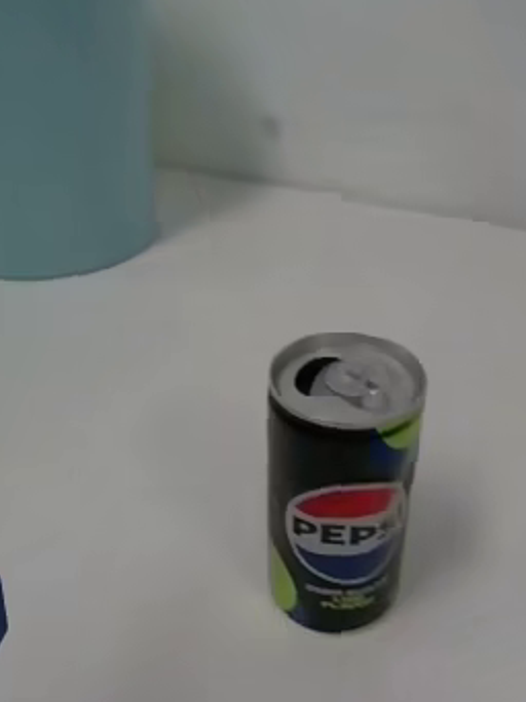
1. What's farther from the viewpoint: pixel [477, 651] or pixel [329, 302]?
a) pixel [329, 302] b) pixel [477, 651]
a) pixel [329, 302]
2. How far away from the viewer does pixel [50, 495] sit?
a) 62.5 cm b) 107.1 cm c) 183.6 cm d) 36.4 cm
d) 36.4 cm
3. Identify the one closer to the camera: pixel [485, 206] or pixel [498, 649].
a) pixel [485, 206] b) pixel [498, 649]
b) pixel [498, 649]
4. Compute the norm of the vector from pixel [177, 42] to pixel [161, 83].
a) 8.0 cm b) 3.8 cm
b) 3.8 cm
5. Judge whether pixel [161, 83] lies more than 200 cm away from the camera.
a) No b) Yes
a) No
6. quick q: pixel [177, 42] under 40 cm from the cam?
a) No b) Yes
a) No
